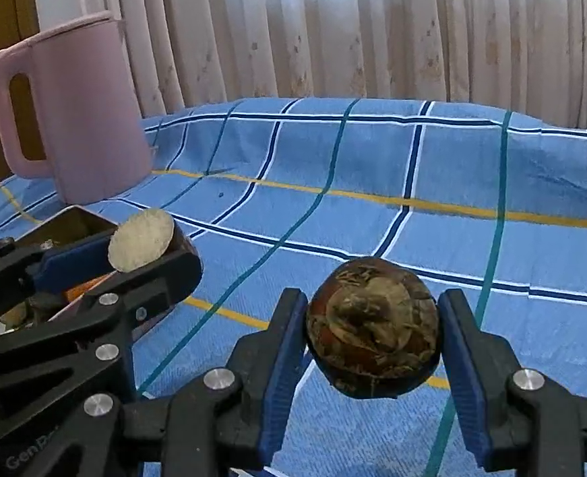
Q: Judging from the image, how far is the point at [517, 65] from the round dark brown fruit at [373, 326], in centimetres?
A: roughly 183.0 cm
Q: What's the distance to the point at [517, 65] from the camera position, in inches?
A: Looks like 58.3 in.
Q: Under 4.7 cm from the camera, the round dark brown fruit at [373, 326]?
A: No
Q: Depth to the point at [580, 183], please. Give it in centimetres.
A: 24.9 cm from the camera.
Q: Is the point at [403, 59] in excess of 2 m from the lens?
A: No
